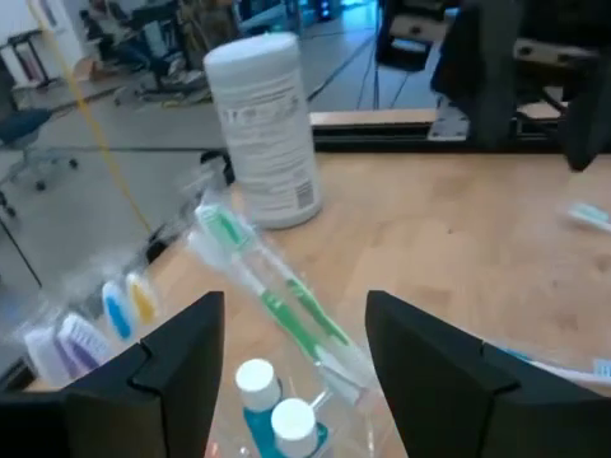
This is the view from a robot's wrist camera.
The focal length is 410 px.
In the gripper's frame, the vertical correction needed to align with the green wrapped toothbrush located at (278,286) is 6.3 cm down.
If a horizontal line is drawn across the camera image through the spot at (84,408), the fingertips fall above it.
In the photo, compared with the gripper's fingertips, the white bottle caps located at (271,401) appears lower.
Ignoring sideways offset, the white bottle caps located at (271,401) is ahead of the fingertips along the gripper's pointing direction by 9.0 cm.
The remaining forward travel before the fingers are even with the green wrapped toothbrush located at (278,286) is 13.2 cm.
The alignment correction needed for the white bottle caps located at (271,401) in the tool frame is 0.1 cm left and 11.4 cm down.
